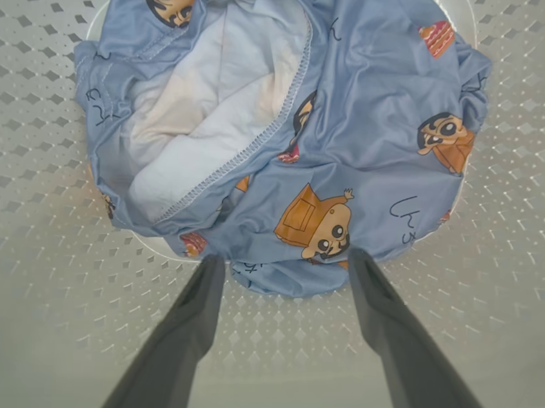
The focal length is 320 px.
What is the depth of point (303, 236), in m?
0.193
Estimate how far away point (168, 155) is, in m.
0.170
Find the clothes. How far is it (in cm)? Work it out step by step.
Location: (358, 136)
Edge pixels: (86, 136), (475, 136)
Apparent span = 475 - 86 = 389 px
True span ≈ 21.9 cm
Depth = focal length * true span / apparent span = 320 * 21.9 / 389 = 18.0 cm
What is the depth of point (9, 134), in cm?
14.5
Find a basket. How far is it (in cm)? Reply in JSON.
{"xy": [544, 187], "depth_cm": 15.5}
